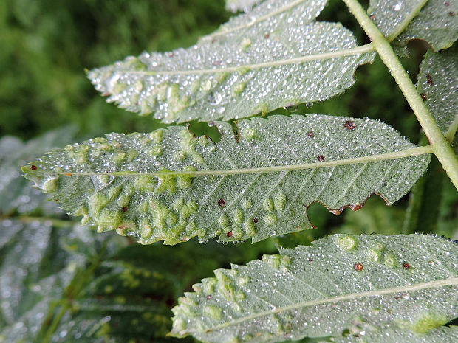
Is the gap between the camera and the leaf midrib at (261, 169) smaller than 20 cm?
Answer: Yes
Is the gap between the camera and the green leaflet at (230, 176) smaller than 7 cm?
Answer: No
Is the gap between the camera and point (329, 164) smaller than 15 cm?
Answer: Yes
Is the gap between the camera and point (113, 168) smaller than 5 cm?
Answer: No
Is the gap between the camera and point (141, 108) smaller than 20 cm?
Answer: Yes
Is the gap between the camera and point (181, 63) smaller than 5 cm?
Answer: No
